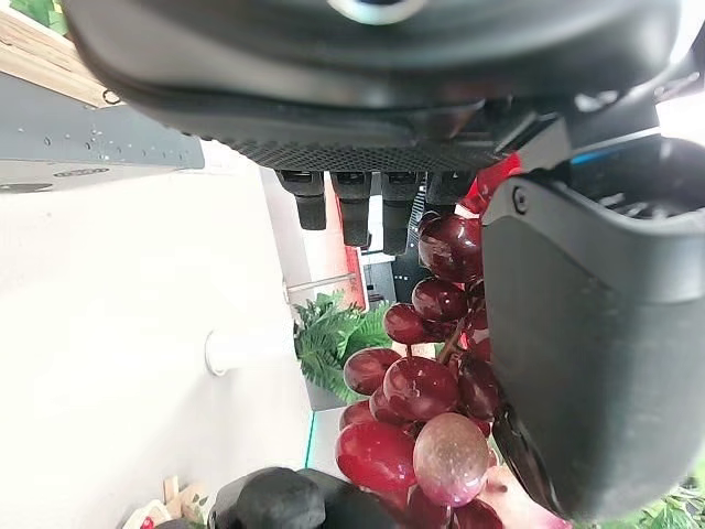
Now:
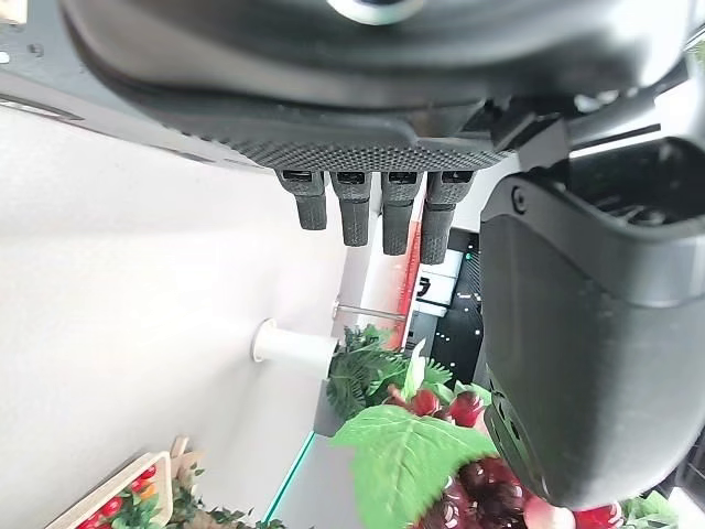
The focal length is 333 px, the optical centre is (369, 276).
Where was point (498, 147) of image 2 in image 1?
on the gripper
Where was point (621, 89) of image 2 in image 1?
on the gripper
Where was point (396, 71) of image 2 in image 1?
on the gripper
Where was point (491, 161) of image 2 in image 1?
on the gripper
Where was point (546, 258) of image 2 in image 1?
on the gripper
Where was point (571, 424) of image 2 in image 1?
on the gripper
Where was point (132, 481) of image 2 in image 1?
out of view
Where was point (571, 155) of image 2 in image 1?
on the gripper
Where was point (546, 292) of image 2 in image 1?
on the gripper
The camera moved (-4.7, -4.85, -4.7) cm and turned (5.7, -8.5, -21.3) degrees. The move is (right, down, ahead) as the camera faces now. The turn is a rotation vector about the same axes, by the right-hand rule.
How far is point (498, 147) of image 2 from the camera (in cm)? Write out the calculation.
In image 1: it moves with the camera, so can't triangulate
Depth ≈ 6.8 cm
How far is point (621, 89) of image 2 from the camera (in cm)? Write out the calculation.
In image 1: it moves with the camera, so can't triangulate
Depth ≈ 4.8 cm
